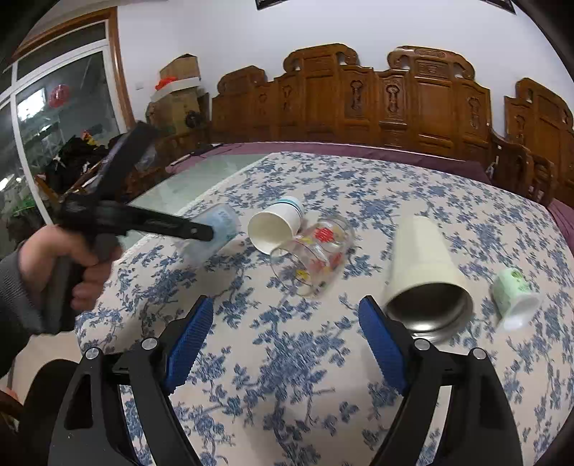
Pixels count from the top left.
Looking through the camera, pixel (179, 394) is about 6.7 inches away.
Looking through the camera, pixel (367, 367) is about 6.9 inches away.
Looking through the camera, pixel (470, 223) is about 12.1 inches away.
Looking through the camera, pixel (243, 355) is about 8.1 inches away.
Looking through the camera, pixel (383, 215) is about 14.4 inches away.
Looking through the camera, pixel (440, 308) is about 7.2 inches away.
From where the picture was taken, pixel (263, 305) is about 10.1 inches away.
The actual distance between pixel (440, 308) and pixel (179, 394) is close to 11.3 inches.
